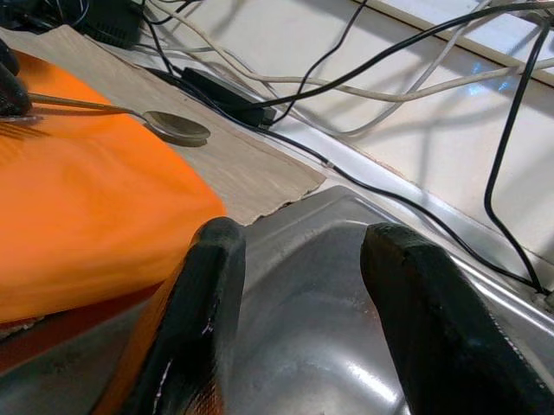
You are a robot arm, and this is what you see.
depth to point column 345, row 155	48 cm
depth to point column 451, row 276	7 cm
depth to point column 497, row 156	34 cm
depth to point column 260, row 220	23 cm
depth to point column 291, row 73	49 cm
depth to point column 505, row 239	42 cm
